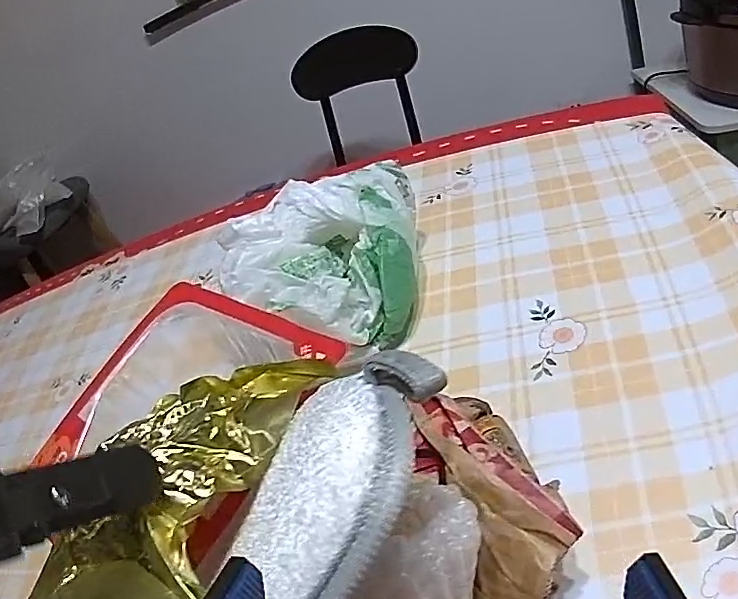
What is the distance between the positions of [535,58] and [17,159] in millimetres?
1326

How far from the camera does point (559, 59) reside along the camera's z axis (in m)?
1.37

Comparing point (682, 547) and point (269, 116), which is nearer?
point (682, 547)

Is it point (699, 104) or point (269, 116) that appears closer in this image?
point (699, 104)

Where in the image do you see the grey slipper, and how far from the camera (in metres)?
(325, 495), 0.143 metres

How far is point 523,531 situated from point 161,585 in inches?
5.32

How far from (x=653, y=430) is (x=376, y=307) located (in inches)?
7.65

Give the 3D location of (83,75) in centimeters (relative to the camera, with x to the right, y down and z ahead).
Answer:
(-69.5, -56.3, 131.6)

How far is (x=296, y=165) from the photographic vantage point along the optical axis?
151.3 cm

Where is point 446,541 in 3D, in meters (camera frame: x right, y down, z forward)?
(0.023, 0.073, 0.176)

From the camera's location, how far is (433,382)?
163 mm

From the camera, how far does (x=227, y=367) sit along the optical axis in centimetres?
28.6

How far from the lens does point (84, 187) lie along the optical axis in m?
1.38

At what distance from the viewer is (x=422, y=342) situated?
418mm

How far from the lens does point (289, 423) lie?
7.94 inches

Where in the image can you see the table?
(693, 298)

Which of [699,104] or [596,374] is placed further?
[699,104]

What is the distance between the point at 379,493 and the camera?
138 mm

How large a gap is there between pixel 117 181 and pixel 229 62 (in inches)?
16.77
